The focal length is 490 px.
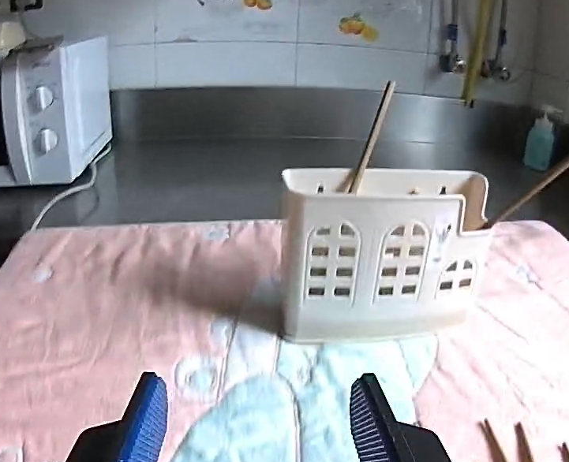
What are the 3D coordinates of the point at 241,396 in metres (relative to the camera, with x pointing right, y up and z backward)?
(-0.033, -0.130, -0.367)

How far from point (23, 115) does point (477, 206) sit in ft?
2.298

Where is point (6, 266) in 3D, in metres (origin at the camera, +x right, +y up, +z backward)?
(-0.338, -0.039, -0.524)

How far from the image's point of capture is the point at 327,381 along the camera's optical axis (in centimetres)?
38.6

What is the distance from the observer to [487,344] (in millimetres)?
436

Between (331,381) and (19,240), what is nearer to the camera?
(331,381)

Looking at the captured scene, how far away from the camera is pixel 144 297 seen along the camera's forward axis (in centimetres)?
48.3

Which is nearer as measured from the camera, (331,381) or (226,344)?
(331,381)

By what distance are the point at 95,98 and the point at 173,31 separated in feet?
0.882

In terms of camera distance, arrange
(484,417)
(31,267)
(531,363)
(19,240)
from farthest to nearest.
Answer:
(19,240) > (31,267) > (531,363) > (484,417)

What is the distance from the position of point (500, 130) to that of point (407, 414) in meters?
1.072

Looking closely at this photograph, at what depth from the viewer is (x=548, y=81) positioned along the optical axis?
1.103 metres

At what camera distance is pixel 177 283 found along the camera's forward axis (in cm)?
51.2

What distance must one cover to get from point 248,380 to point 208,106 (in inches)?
33.52

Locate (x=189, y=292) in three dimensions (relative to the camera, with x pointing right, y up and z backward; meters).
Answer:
(-0.099, -0.064, -0.499)

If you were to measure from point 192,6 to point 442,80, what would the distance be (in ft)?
2.095

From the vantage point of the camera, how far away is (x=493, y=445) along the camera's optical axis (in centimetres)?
32.2

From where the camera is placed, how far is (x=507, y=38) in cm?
110.3

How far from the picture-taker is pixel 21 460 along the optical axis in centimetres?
28.3

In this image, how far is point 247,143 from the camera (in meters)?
1.096

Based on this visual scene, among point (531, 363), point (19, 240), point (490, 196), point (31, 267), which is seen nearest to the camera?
point (531, 363)

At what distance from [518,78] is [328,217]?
41.84 inches

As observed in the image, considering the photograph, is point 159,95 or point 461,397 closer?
point 461,397
